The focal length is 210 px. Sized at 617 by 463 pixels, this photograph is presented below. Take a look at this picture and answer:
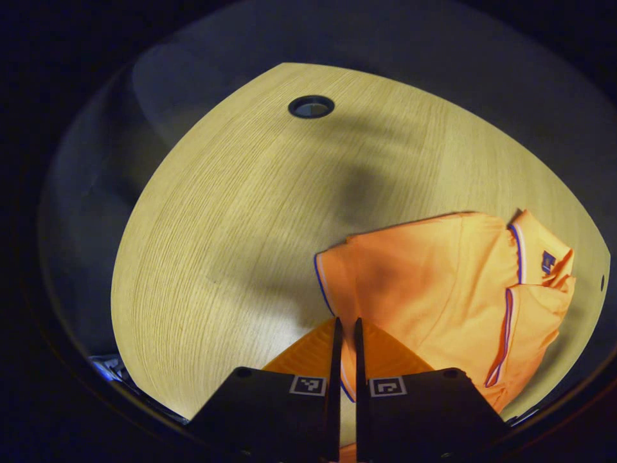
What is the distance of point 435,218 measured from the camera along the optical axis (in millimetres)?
175

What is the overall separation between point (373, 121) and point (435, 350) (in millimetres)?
304

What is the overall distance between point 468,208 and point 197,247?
0.295m

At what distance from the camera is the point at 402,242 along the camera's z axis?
166 mm

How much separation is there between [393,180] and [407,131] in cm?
9.4

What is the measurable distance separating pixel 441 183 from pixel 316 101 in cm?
20.5

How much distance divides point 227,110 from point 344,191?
233 millimetres

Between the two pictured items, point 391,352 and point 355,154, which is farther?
point 355,154

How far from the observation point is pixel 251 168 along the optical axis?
208mm

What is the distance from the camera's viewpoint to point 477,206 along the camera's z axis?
0.177 m

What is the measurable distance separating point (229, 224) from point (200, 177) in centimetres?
8.2

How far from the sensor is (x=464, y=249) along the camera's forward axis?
0.525ft

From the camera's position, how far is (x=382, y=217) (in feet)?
0.602

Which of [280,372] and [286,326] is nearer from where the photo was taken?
[280,372]

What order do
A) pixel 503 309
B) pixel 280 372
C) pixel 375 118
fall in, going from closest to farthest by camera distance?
pixel 280 372, pixel 503 309, pixel 375 118

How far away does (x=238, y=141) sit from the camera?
221 millimetres

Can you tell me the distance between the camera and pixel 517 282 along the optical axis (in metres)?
0.141

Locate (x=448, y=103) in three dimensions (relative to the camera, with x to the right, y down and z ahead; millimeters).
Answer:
(225, -260, 226)

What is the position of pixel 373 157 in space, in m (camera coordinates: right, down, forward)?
(0.067, -0.092, 0.202)

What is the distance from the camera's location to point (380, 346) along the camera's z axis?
0.313ft

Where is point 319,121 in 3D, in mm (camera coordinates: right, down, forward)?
(7, -155, 222)

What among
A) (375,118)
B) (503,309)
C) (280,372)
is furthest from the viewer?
(375,118)

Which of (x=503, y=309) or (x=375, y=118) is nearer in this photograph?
(x=503, y=309)
